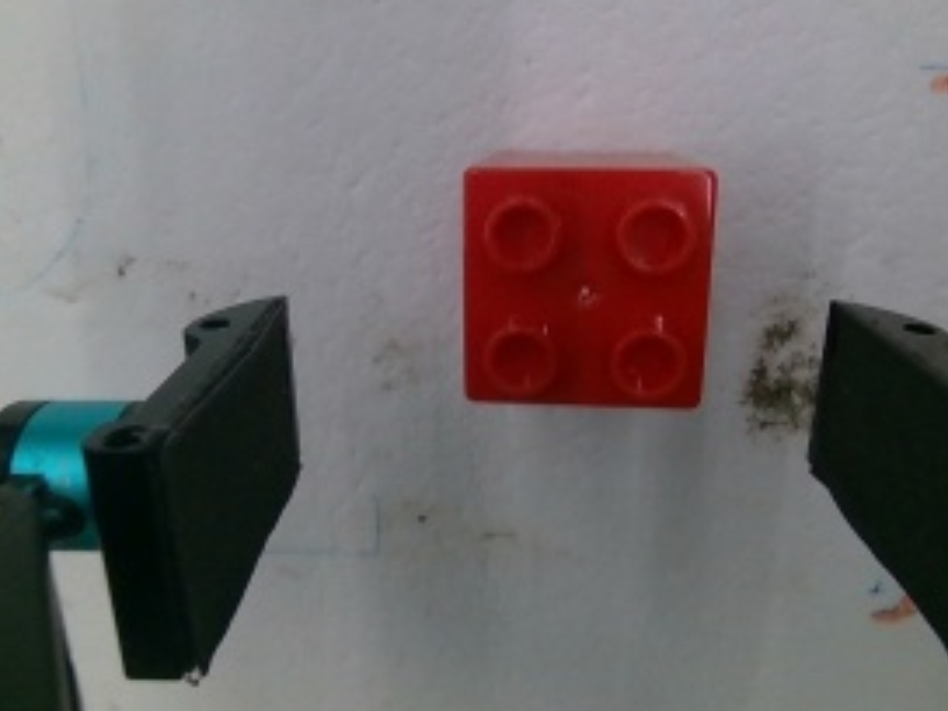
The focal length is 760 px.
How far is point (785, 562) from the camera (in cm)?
14.2
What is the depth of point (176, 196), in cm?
13.7
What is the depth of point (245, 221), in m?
0.136
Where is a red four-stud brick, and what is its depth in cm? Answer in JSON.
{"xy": [590, 280], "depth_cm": 9.2}
